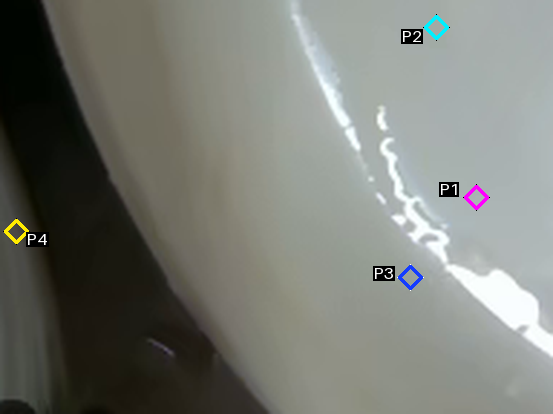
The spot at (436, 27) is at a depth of 8.0 centimetres.
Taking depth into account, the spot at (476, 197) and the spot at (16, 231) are 4.5 centimetres apart.
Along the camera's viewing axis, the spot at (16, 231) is 9.7 centimetres out.
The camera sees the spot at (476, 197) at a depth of 8.8 centimetres.
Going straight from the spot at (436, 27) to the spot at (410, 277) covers 2.2 centimetres.
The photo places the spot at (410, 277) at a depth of 8.6 centimetres.
